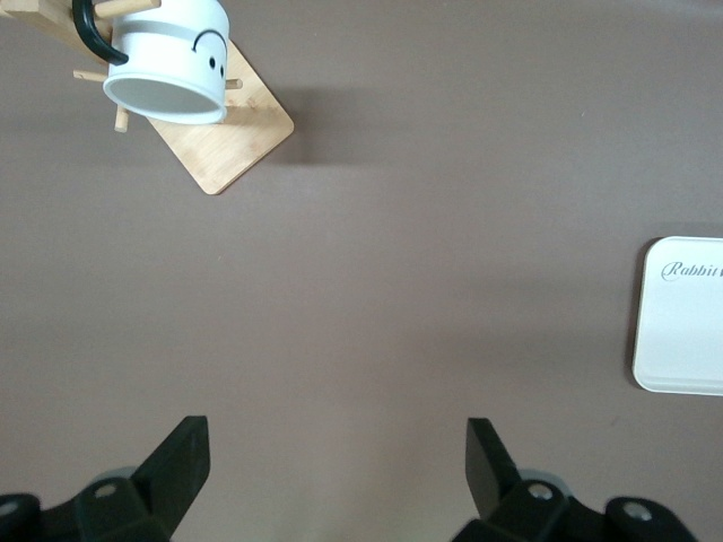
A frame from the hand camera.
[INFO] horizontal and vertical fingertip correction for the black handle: 0.181 m left, then 0.224 m up.
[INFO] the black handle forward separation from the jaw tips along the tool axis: 0.152 m.
